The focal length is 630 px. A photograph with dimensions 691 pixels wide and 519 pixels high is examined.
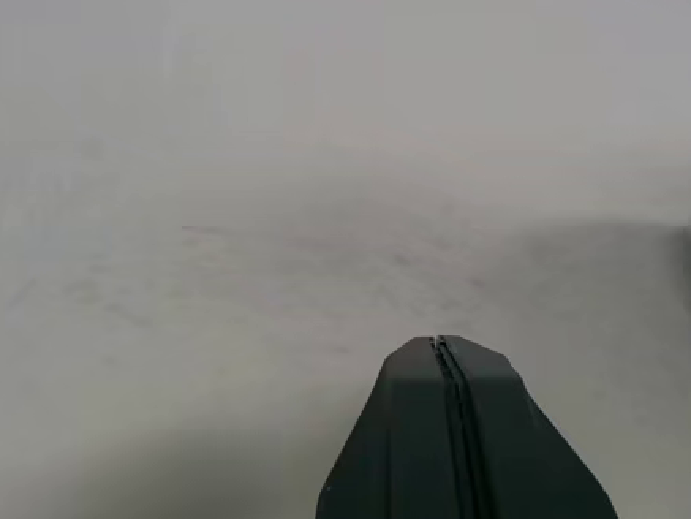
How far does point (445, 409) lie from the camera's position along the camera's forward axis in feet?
0.229

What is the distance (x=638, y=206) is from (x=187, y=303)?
0.163 m

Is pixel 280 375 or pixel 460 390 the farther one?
pixel 280 375

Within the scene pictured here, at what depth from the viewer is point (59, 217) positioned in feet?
0.696

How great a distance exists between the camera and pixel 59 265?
19.6 cm

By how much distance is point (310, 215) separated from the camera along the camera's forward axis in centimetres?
21.3

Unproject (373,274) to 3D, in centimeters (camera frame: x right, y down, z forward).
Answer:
(0.9, 0.5, 19.4)

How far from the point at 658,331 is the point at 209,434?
132mm

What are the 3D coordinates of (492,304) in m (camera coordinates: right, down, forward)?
(0.045, 0.014, 0.186)

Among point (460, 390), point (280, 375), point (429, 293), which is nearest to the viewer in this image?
point (460, 390)

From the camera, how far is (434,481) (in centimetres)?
6.2

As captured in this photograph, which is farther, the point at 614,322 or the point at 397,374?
the point at 614,322

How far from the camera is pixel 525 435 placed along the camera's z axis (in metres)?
0.065

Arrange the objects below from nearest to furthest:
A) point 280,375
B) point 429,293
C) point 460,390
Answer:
point 460,390 → point 280,375 → point 429,293

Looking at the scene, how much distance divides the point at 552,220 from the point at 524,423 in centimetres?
16.3

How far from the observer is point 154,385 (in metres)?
0.163

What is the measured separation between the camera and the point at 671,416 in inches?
6.22

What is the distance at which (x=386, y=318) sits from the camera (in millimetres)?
181

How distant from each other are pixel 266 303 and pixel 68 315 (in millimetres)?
56

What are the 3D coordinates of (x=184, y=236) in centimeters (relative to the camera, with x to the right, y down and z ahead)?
(-5.2, -0.7, 20.6)

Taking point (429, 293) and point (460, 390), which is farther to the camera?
point (429, 293)

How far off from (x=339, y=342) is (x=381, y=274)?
0.098ft

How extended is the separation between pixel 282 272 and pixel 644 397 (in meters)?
0.111
